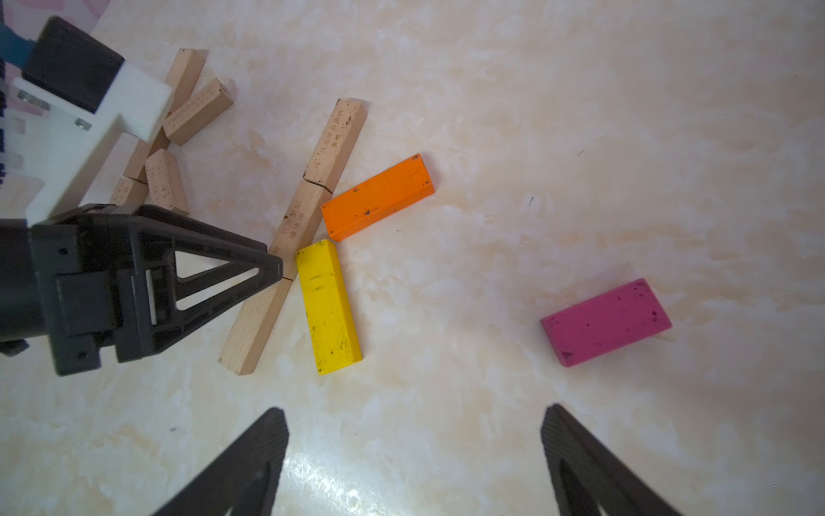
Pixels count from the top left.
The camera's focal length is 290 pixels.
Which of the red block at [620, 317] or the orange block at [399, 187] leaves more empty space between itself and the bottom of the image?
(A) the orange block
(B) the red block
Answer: (A) the orange block
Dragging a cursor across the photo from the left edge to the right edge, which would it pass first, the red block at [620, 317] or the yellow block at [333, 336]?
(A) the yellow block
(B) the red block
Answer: (A) the yellow block
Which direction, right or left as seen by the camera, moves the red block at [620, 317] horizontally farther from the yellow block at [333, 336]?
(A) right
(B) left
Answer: (A) right
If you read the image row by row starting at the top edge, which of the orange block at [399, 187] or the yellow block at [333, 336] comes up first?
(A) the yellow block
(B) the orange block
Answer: (B) the orange block
